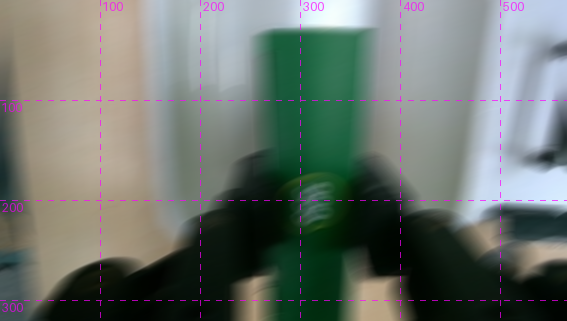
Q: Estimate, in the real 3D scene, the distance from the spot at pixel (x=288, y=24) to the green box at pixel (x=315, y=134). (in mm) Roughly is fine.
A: 210 mm
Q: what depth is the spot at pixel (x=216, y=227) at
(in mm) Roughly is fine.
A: 71 mm
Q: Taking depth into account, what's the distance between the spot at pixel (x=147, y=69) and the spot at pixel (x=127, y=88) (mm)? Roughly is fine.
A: 27 mm
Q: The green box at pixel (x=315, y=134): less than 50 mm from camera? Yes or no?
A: No
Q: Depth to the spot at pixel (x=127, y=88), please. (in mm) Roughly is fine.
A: 268 mm
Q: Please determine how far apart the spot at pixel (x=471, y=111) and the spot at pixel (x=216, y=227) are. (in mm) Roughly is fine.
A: 274 mm
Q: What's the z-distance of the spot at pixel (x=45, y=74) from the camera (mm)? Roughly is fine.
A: 263 mm
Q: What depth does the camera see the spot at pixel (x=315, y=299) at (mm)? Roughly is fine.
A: 98 mm
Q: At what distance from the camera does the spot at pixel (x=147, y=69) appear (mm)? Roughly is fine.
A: 265 mm
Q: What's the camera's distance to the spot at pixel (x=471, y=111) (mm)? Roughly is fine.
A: 262 mm
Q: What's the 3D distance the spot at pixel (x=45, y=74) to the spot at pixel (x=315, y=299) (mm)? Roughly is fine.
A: 307 mm
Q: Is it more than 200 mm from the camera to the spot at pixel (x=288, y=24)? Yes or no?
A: Yes
